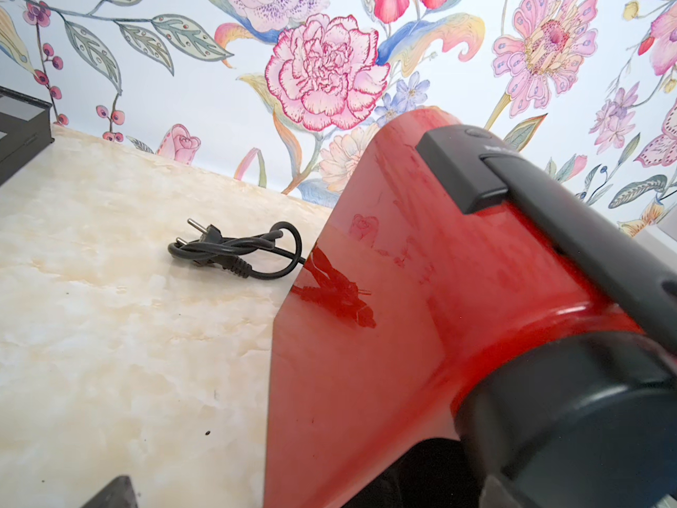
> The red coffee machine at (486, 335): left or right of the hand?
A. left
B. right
B.
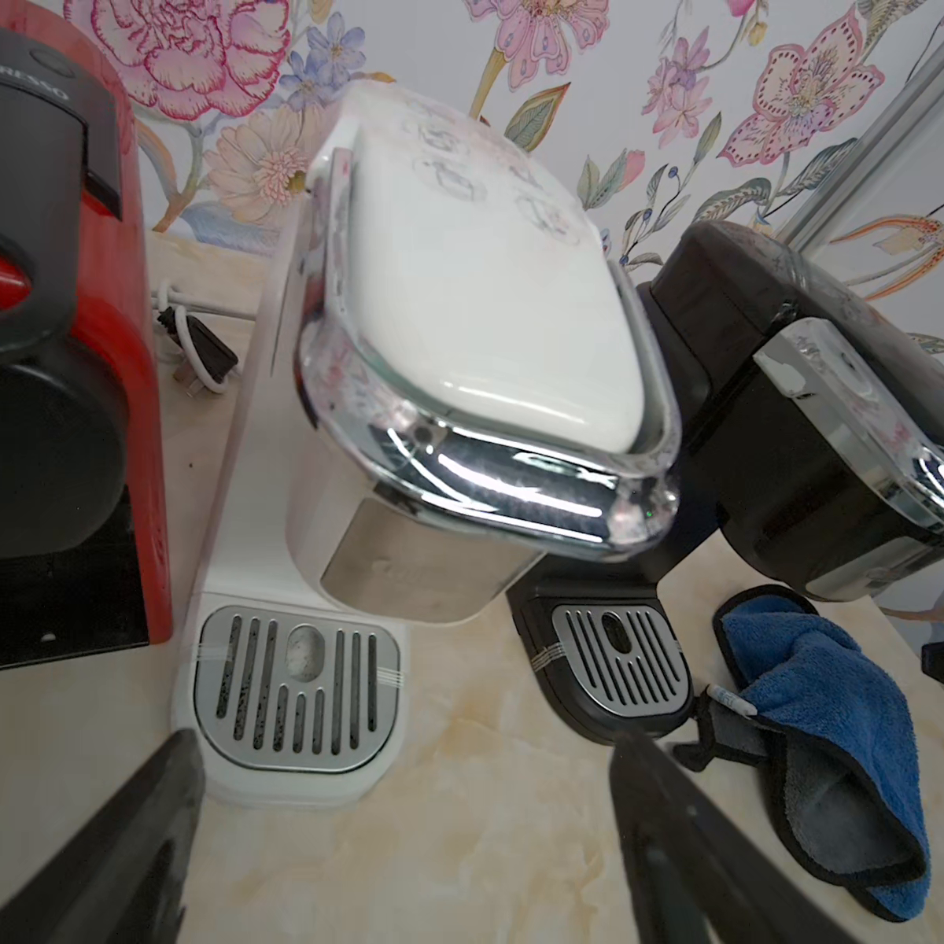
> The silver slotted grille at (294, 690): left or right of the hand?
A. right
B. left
B.
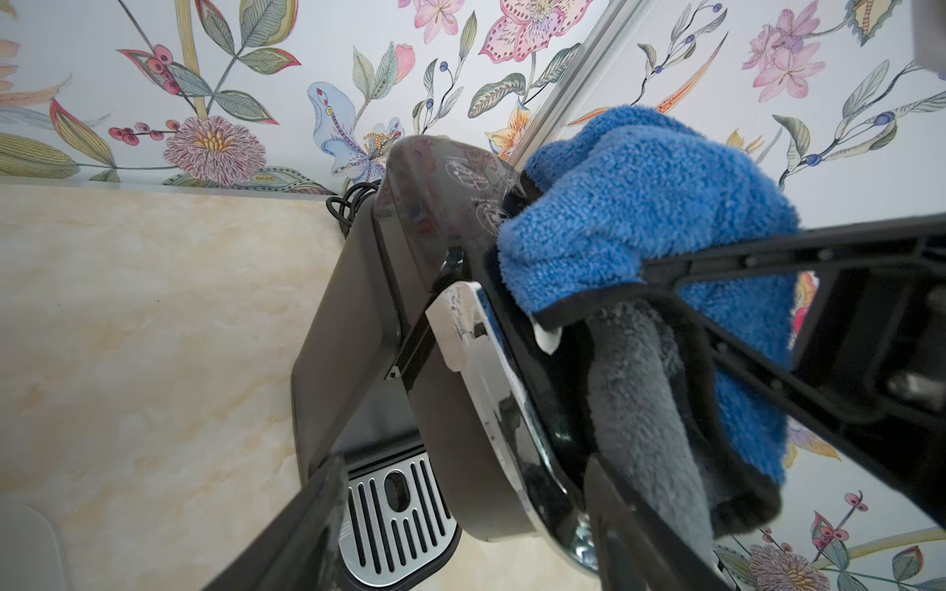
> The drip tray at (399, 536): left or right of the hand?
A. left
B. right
A.
